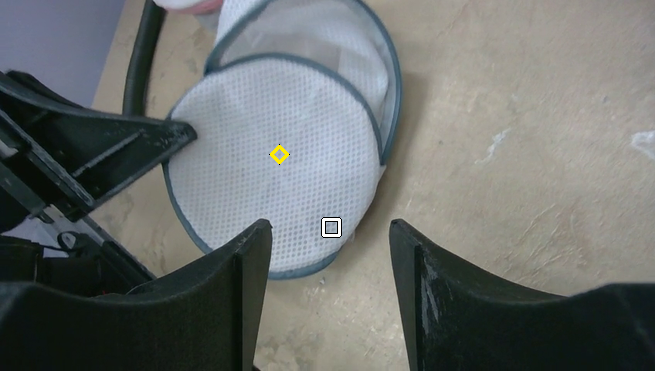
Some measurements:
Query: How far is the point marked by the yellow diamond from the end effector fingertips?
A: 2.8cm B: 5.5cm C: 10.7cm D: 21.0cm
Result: C
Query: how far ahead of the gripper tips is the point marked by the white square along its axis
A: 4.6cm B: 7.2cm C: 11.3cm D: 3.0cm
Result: A
